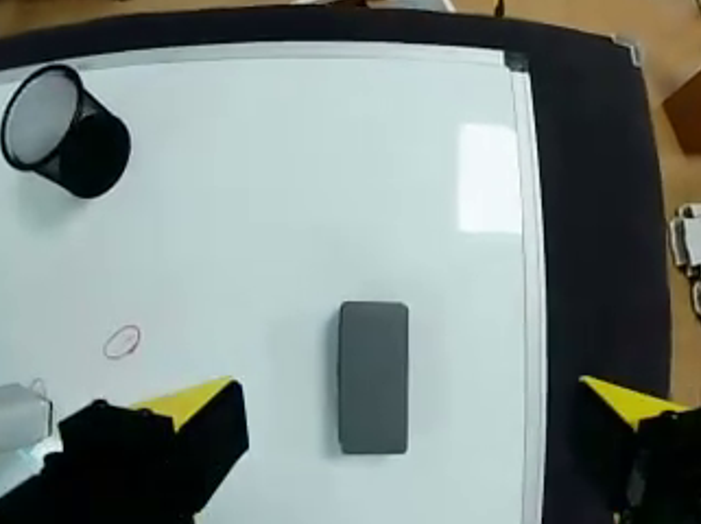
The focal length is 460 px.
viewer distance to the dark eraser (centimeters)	31
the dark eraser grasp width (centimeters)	5
